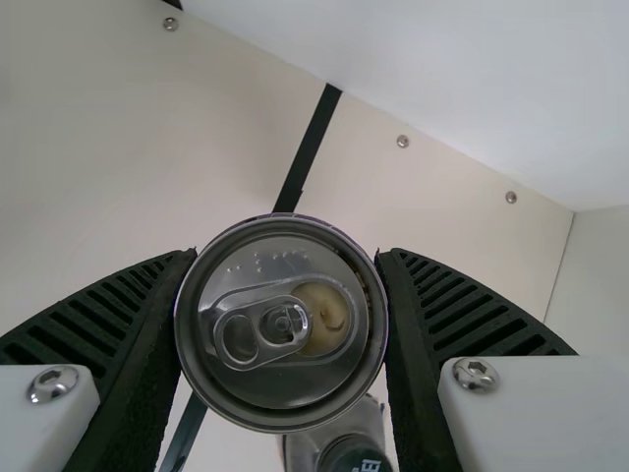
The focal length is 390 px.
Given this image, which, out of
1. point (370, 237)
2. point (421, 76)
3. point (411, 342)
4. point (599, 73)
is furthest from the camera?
point (370, 237)

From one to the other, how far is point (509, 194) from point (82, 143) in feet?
1.421

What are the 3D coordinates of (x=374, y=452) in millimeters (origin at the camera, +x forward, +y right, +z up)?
(204, 32, -116)

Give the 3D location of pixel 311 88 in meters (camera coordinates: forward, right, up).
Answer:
(0.389, -0.004, 0.149)

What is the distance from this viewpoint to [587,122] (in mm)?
308

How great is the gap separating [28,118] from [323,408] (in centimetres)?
37.4

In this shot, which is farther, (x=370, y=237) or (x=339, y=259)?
(x=370, y=237)

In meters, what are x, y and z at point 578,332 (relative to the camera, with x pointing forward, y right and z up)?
(0.382, 0.263, -0.097)

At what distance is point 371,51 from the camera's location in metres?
0.326

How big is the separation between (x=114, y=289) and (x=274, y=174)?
0.288 meters

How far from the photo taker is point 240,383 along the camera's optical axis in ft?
0.313

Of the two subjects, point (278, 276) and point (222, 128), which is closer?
point (278, 276)

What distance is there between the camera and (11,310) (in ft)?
1.031

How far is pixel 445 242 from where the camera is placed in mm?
405

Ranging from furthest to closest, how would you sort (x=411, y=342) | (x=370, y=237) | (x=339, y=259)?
(x=370, y=237), (x=339, y=259), (x=411, y=342)

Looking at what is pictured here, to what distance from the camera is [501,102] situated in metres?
0.324

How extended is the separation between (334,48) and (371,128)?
0.090 meters

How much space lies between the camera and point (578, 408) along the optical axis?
0.189 ft

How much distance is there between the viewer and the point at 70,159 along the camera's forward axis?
0.335 metres

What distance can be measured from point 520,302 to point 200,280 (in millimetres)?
412

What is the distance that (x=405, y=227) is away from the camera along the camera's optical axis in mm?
396

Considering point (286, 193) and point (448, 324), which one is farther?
point (286, 193)

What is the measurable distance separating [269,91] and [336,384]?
0.339 meters
